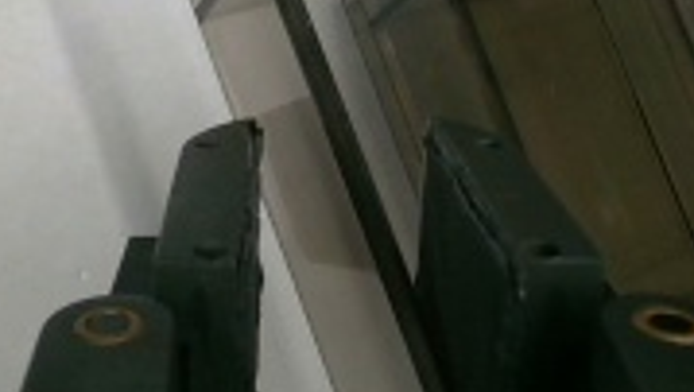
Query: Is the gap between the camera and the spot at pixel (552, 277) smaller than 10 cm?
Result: Yes.
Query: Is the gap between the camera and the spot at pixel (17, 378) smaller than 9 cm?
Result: No.
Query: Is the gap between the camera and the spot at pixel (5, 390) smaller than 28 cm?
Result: Yes.
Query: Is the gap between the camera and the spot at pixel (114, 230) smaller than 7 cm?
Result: No.
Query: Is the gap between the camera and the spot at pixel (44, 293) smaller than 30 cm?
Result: Yes.
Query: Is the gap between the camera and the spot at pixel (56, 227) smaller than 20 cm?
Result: Yes.
